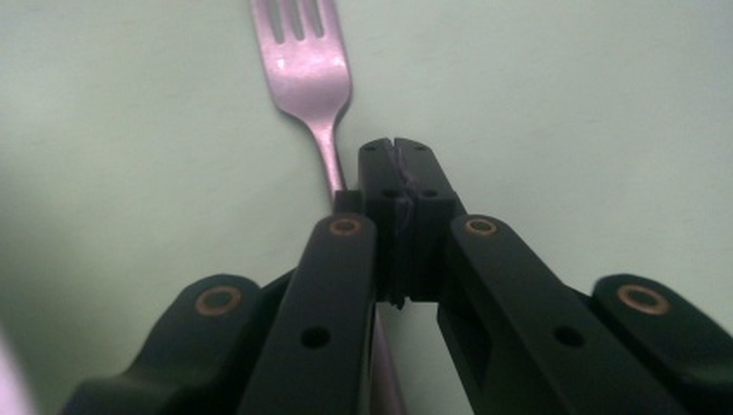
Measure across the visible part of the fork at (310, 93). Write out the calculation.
Real span ≈ 2.3 cm
Opposite edges: (274, 101), (352, 85)
Span in the image = √((352 − 274)² + (101 − 85)²) = 80 px
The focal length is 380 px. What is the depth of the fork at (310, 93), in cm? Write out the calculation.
Distance from the camera = focal length × real span ÷ span in the image = 380 × 2.3 ÷ 80 = 10.9 cm
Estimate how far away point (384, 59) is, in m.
0.110
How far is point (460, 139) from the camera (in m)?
0.112
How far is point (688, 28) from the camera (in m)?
0.127
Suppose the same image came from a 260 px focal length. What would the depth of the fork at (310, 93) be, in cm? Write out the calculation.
Distance from the camera = focal length × real span ÷ span in the image = 260 × 2.3 ÷ 80 = 7.5 cm
